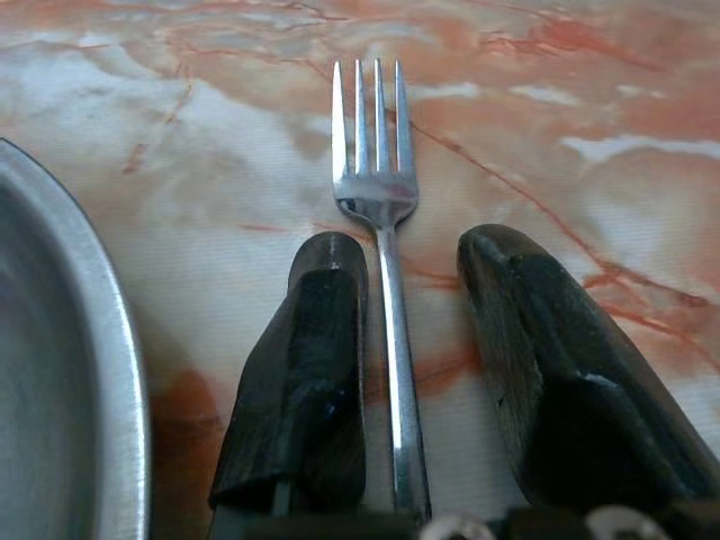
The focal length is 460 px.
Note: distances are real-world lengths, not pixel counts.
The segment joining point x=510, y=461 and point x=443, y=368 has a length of 2.2 centimeters.
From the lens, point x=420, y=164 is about 13.7 centimeters away.
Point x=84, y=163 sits 13.3 centimeters from the camera.
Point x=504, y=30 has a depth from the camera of 18.7 centimeters.
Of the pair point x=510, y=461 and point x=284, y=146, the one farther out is point x=284, y=146.
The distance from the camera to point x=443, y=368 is 9.4 centimeters.
